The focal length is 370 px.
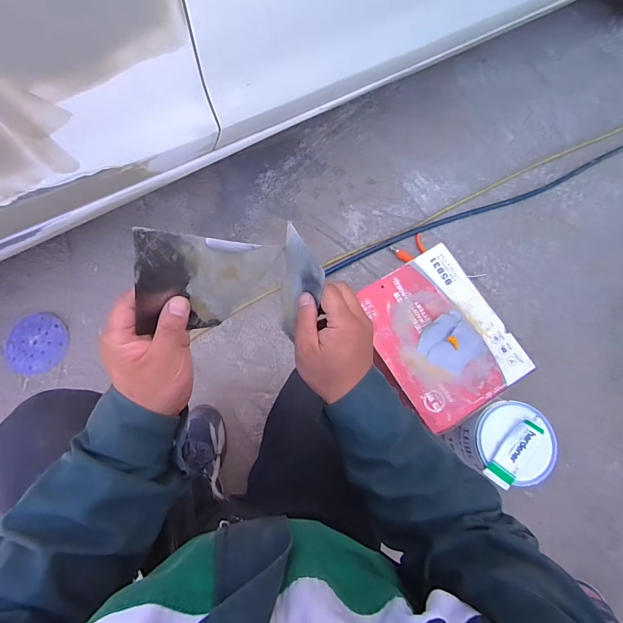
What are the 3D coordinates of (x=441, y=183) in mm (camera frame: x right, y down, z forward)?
(364, -360, 1044)

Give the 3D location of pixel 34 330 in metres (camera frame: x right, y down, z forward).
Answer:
(-0.670, 0.046, 0.900)

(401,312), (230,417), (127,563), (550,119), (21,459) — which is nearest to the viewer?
(127,563)

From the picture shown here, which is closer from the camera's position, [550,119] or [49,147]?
[49,147]

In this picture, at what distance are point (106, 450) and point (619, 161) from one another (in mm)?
1403

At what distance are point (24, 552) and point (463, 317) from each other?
2.396 ft

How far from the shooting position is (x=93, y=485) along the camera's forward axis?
1.010 ft

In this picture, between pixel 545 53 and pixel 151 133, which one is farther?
pixel 545 53

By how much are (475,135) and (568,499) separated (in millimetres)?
984

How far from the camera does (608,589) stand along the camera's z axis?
80.6cm

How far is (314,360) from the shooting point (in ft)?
1.203

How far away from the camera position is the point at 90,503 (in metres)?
0.305

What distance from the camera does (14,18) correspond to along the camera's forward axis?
15.77 inches

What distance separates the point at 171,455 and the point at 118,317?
0.142 metres

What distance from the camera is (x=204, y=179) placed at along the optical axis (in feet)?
3.344

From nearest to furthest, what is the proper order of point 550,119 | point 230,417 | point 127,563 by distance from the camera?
point 127,563
point 230,417
point 550,119

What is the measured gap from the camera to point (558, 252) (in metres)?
0.968

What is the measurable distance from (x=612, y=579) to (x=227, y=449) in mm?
887

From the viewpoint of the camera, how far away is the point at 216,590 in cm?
26.2

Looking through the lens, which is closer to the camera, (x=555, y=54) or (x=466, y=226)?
(x=466, y=226)

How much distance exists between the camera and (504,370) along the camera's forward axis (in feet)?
2.393

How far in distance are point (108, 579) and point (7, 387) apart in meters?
0.766

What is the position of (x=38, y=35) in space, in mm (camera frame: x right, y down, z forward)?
(-306, -310, 418)
